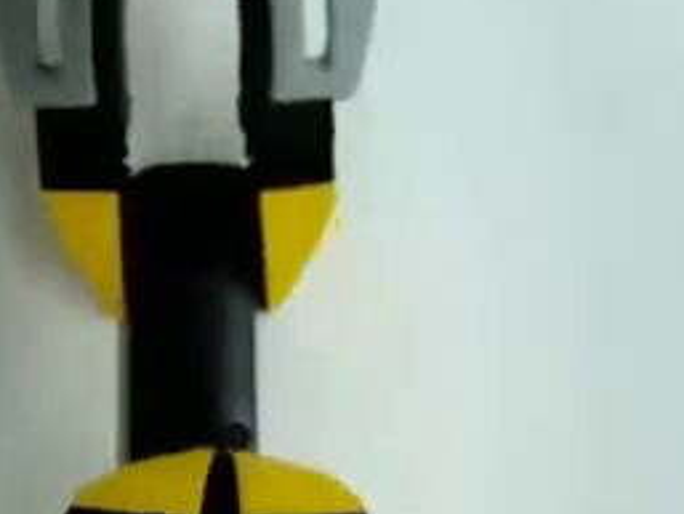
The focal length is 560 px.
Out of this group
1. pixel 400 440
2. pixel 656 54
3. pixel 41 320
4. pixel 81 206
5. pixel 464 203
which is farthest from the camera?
pixel 656 54

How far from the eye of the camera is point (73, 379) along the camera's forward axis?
0.171 metres

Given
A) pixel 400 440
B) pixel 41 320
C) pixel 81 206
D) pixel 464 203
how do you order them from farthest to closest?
1. pixel 464 203
2. pixel 400 440
3. pixel 41 320
4. pixel 81 206

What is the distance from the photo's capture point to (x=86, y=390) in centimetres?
17.2

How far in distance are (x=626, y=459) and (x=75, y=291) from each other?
240mm

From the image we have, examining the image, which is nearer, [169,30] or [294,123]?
[294,123]

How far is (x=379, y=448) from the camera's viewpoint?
0.197 meters

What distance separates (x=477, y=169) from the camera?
22.9cm

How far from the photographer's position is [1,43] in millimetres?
109

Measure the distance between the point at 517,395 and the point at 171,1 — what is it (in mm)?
215

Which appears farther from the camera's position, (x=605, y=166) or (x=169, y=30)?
(x=605, y=166)

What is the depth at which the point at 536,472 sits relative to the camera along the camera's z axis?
0.210 m

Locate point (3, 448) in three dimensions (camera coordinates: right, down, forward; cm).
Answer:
(-11.0, 7.1, 16.0)

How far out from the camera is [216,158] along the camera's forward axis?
0.657ft

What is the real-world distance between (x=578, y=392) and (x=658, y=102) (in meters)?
0.162

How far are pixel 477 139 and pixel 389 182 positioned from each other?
0.153 ft

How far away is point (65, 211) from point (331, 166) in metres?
0.073

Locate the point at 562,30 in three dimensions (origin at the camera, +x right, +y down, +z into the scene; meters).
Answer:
(0.120, -0.110, 0.260)

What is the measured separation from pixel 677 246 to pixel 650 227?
0.070 ft

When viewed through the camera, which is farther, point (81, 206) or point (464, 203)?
point (464, 203)

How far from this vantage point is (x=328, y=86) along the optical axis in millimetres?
138

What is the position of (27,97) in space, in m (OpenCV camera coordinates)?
(-0.076, -0.038, 0.118)

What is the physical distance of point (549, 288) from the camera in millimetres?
226
